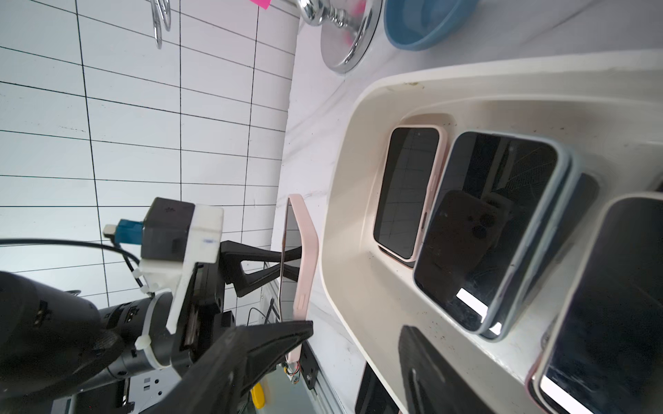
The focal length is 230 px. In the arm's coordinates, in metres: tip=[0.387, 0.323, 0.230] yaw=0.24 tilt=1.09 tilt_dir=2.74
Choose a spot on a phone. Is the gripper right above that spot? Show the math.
Phone: pixel (418, 143)
Where the gripper would land: (497, 289)
Gap right in the picture ≈ -0.079 m
Gap up in the picture ≈ 0.138 m
Picture right, in the arm's axes = (cos(yaw), sin(yaw)) = (cos(0.24), sin(0.24)) = (0.971, 0.238)
Picture up, in the arm's axes = (-sin(yaw), cos(yaw)) = (-0.238, 0.971)
Move = gap right * picture right + gap up * picture up = -0.079 * (0.971, 0.238) + 0.138 * (-0.238, 0.971) = (-0.110, 0.115) m
Goal = tip + move = (0.387, 0.323) + (-0.110, 0.115) = (0.277, 0.438) m
Length of the move = sqrt((-0.110)^2 + 0.115^2) = 0.159 m
Lined up (within 0.02 m)? 0.159 >= 0.02, so no
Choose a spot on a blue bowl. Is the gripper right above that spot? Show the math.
Blue bowl: pixel (420, 22)
Where the gripper would land: (497, 289)
Gap right in the picture ≈ -0.079 m
Gap up in the picture ≈ 0.286 m
Picture right, in the arm's axes = (cos(yaw), sin(yaw)) = (cos(0.24), sin(0.24)) = (0.971, 0.238)
Picture up, in the arm's axes = (-sin(yaw), cos(yaw)) = (-0.238, 0.971)
Move = gap right * picture right + gap up * picture up = -0.079 * (0.971, 0.238) + 0.286 * (-0.238, 0.971) = (-0.145, 0.259) m
Goal = tip + move = (0.387, 0.323) + (-0.145, 0.259) = (0.242, 0.582) m
Length of the move = sqrt((-0.145)^2 + 0.259^2) = 0.297 m
Lined up (within 0.02 m)? 0.297 >= 0.02, so no
